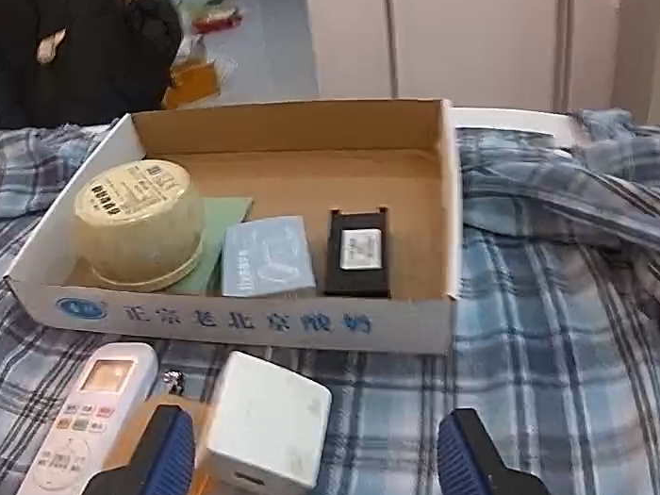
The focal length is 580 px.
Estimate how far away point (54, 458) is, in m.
0.226
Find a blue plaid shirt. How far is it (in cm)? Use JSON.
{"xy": [643, 321], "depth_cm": 25.7}
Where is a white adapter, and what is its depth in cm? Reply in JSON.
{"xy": [268, 426], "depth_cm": 21.8}
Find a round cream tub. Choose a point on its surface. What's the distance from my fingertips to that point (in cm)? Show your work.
Where the fingertips would meet: at (314, 430), depth ≈ 12.9 cm
Round cream tub: at (140, 222), depth ≈ 28.1 cm
Ahead = object depth - fingertip depth = 28.1 - 12.9 = 15.2 cm
Right of the fingertips ≈ -8.5 cm
Down from the fingertips ≈ -6.1 cm
Total distance = √(ahead² + right² + down²) = √(15.2² + (-8.5)² + (-6.1)²) = 18.5 cm
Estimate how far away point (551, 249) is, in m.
0.316
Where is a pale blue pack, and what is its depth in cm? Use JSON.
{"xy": [268, 256], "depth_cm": 30.7}
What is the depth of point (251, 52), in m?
2.759
